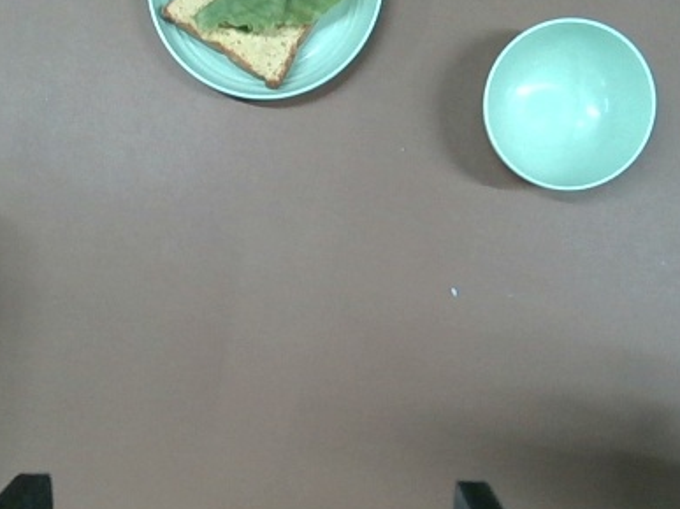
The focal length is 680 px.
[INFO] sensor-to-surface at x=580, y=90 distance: 0.59 metres
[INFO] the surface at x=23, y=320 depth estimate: 0.60 metres
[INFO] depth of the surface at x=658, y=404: 0.62 metres
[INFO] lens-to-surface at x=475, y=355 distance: 0.61 metres
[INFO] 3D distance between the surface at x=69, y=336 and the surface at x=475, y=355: 0.36 metres
